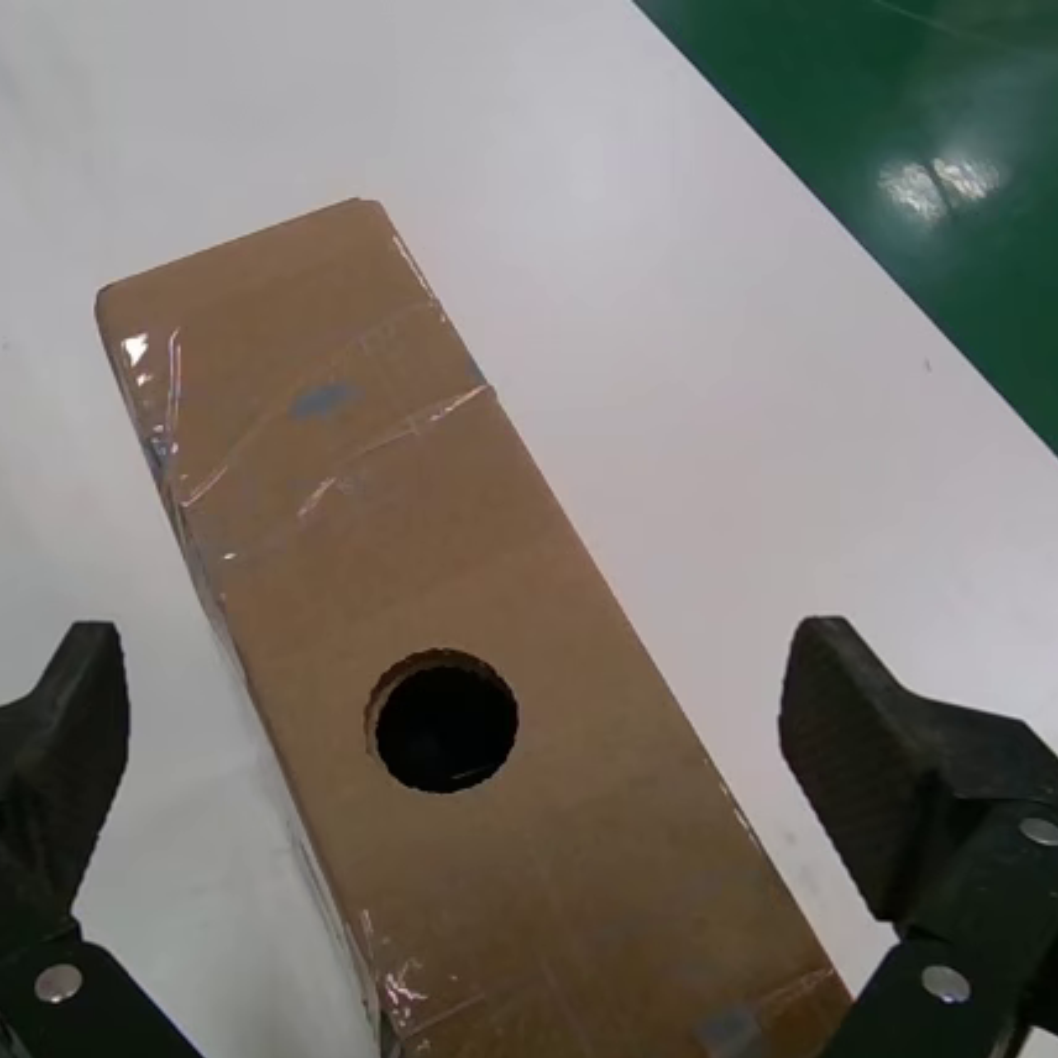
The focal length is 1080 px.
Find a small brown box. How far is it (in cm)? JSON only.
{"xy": [579, 938], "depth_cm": 12.9}
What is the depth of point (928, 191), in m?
1.285
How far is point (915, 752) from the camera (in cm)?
11.6
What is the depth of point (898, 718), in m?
0.122
